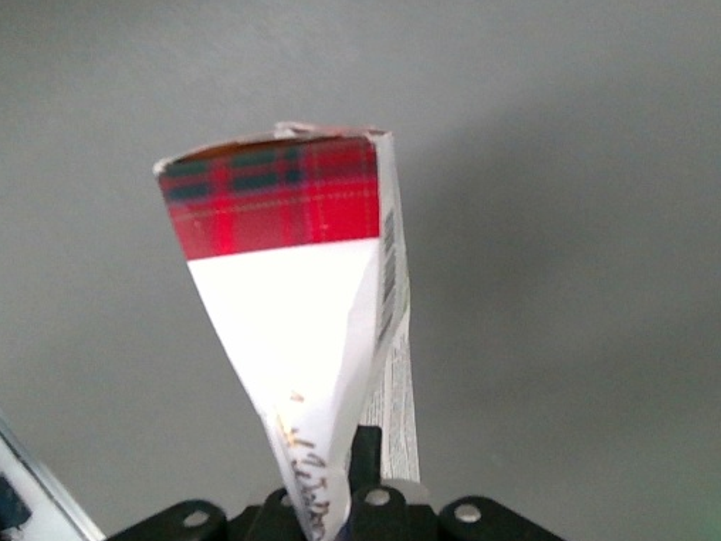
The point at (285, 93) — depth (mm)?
427 mm

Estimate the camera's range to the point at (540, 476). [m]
0.537 m

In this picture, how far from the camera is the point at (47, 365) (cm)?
50.3 cm

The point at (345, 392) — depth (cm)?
10.8 cm

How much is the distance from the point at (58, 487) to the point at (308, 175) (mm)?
577 mm

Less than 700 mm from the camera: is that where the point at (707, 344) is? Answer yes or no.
Yes

